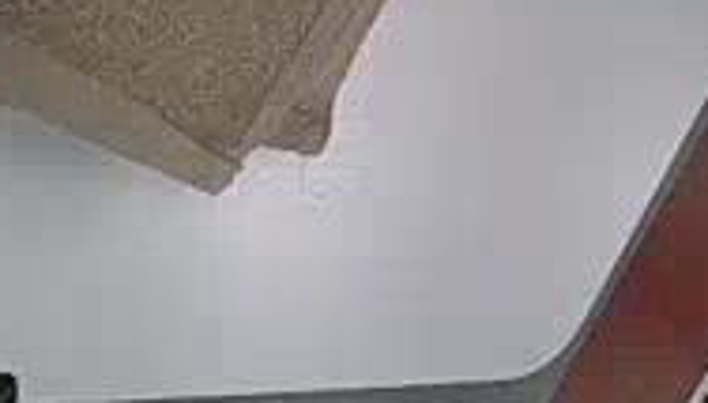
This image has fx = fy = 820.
From where the picture was taken, pixel [352, 254] is about 13.4 inches away.
From where the picture was taken, pixel [197, 186] is about 10.2 inches away.
From where the picture was taken, pixel [450, 32] is about 12.2 inches away.
